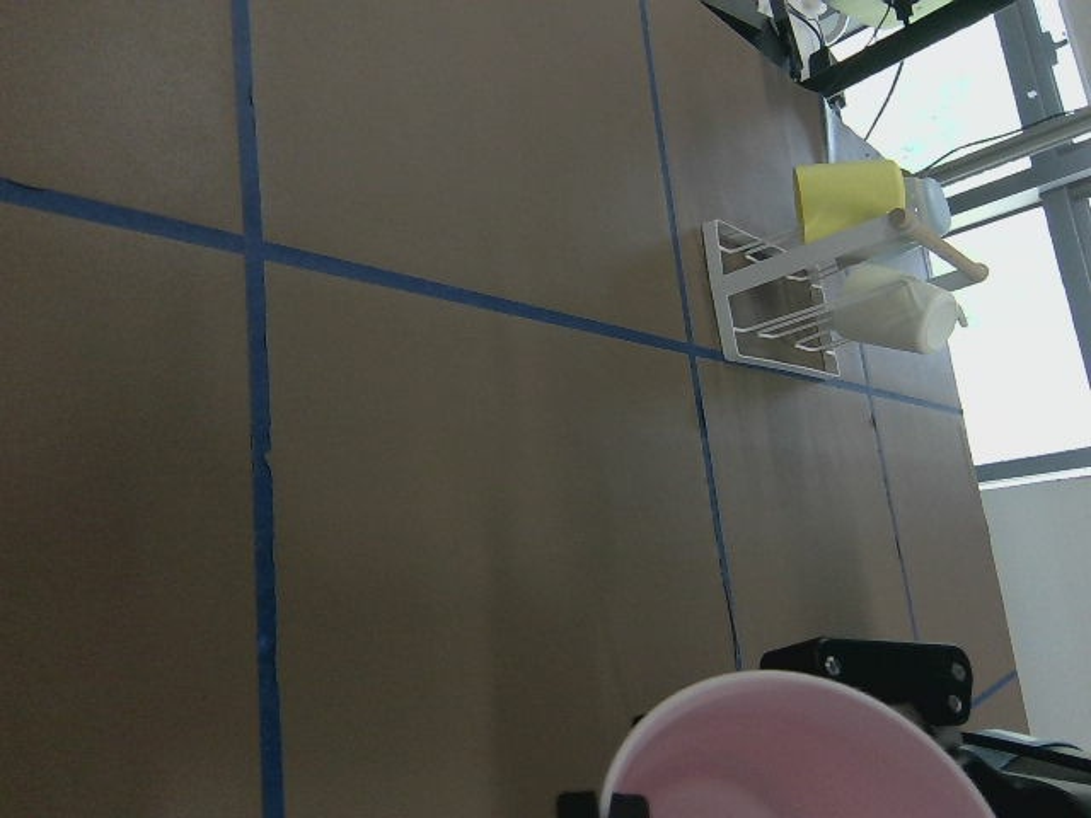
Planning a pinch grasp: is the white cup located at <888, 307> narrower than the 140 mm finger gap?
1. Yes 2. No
1
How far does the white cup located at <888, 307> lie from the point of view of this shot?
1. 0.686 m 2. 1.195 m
1
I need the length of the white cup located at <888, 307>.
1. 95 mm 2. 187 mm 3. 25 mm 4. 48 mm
1
